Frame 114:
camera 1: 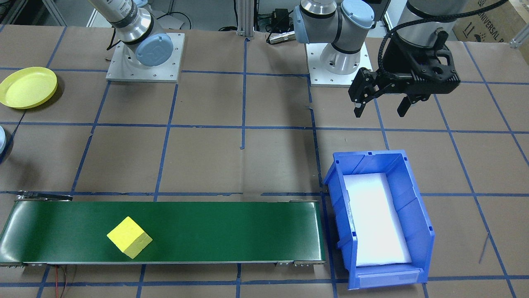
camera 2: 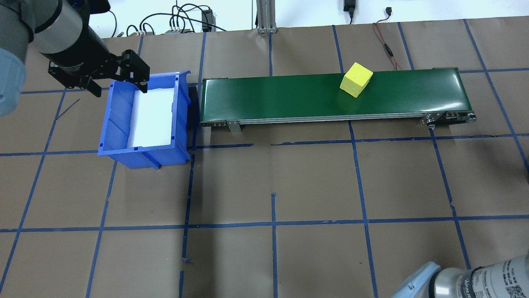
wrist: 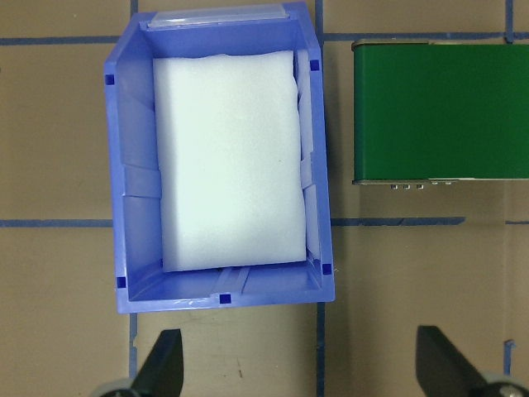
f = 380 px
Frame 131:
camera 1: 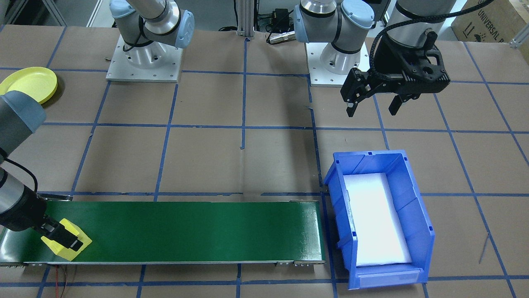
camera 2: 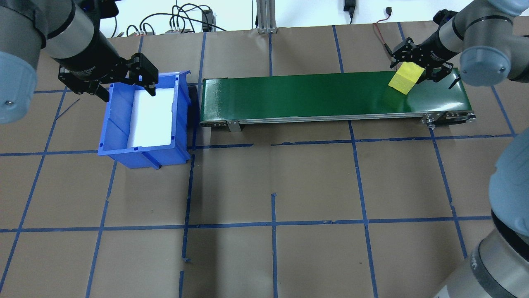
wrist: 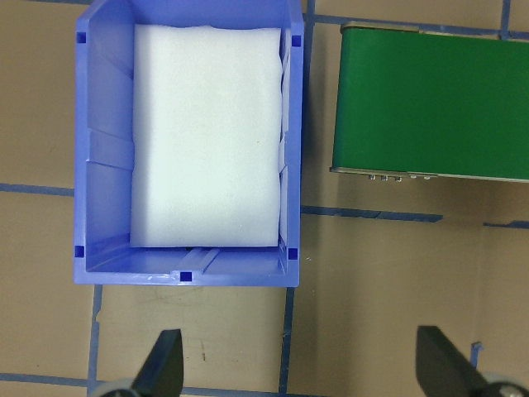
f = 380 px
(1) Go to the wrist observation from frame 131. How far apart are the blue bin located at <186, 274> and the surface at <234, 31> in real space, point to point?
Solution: Close to 28.3 centimeters.
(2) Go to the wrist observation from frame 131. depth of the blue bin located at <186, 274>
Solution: Looks like 34.0 centimeters.
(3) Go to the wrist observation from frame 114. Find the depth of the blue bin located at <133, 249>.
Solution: Estimated at 37.4 centimeters.
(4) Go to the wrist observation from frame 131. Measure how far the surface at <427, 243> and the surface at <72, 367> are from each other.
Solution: Close to 47.6 centimeters.
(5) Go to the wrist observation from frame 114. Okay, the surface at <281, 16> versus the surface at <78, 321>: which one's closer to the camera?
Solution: The surface at <281, 16> is nearer the lens.
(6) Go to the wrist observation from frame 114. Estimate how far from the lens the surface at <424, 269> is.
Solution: I'd estimate 48.8 centimeters.
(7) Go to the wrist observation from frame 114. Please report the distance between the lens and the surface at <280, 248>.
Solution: Its depth is about 45.1 centimeters.
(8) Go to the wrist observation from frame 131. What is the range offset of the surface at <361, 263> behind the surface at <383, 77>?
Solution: Estimated 7.5 centimeters.
